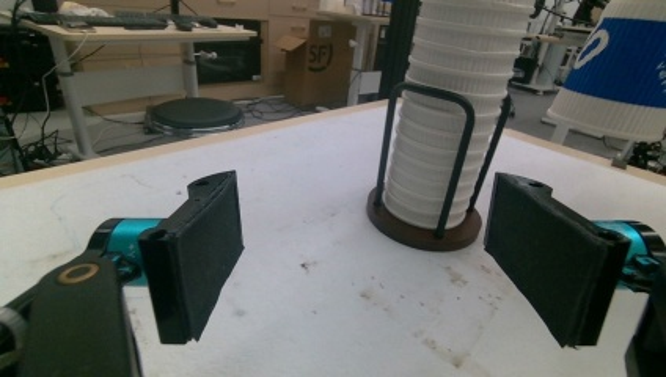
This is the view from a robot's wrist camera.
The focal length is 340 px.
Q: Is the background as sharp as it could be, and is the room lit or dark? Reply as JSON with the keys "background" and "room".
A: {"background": "slightly soft", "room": "lit"}
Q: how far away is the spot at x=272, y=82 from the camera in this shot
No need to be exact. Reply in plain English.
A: Somewhere near 2877 mm.
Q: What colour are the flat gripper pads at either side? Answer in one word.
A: Black
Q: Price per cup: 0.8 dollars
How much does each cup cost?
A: Each cup costs 0.8 dollars.
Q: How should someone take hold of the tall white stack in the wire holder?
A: Grip it gently so the thin ridged walls aren't crushed, and keep it upright so it doesn't topple.
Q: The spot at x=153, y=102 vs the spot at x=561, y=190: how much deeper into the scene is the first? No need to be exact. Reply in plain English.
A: 1737 mm.
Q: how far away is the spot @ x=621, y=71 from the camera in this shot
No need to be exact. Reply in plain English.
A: About 230 mm.
